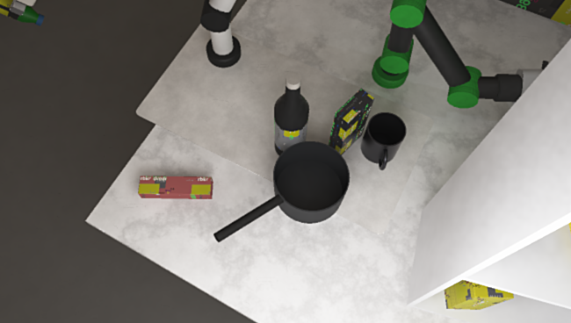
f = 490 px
Prompt: Find the depth of the box near (350, 121). [centimetres] Round it.
Response: The estimated depth of the box near (350, 121) from the camera is 104 cm.

Prompt: Quick one: depth of the bottle near (4, 6) in centimetres? Round it.
Response: From where the picture was taken, the bottle near (4, 6) is about 119 cm away.

Prompt: Find the depth of the pot near (302, 186). [centimetres] Round it.
Response: The camera sees the pot near (302, 186) at a depth of 117 cm.

Prompt: Estimate the distance from the camera to the surface at (2, 160). [centimetres] Round it.
Response: In this image, the depth of the surface at (2, 160) is roughly 188 cm.

